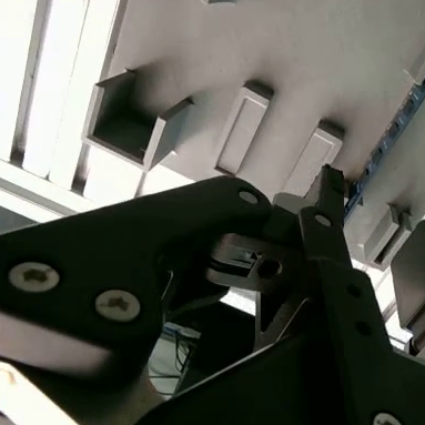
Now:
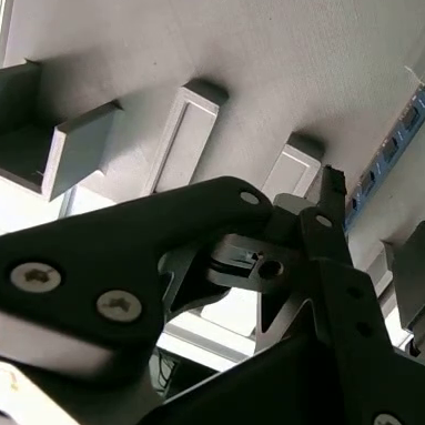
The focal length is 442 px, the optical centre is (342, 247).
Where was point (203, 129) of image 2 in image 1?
[256, 118]
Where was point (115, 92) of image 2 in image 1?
[190, 91]
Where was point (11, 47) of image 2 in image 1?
[115, 61]
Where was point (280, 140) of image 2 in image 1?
[311, 125]
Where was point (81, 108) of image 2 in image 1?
[165, 103]
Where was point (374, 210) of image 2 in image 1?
[381, 179]
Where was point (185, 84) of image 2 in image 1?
[244, 85]
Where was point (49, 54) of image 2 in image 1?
[143, 64]
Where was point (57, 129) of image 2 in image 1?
[159, 118]
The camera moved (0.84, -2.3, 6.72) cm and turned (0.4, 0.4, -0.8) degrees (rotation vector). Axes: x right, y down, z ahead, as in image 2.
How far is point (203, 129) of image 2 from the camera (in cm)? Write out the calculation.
In image 1: (256, 118)
Lens distortion: small
Corrected for the turn = (256, 118) rotated by (-0.4, -0.4, 0.8) degrees = (255, 120)
Parallax in x = 255 − 203 = 52 px
Pixels from centre = 255 − 342 = -87 px
Depth = (focal length × move right − pixels from centre × move ahead) ÷ parallax = (442 × 0.84 − (-87) × 6.72) ÷ 52 = (371.28 − (-584.64)) ÷ 52 = 955.92 ÷ 52 = 18.4 cm
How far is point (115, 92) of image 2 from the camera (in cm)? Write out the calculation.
In image 1: (190, 91)
Lens distortion: small
Corrected for the turn = (190, 91) rotated by (-0.4, -0.4, 0.8) degrees = (189, 92)
Parallax in x = 189 − 115 = 74 px
Pixels from centre = 189 − 342 = -153 px
Depth = (focal length × move right − pixels from centre × move ahead) ÷ parallax = (442 × 0.84 − (-153) × 6.72) ÷ 74 = (371.28 − (-1028.16)) ÷ 74 = 1399.44 ÷ 74 = 18.9 cm
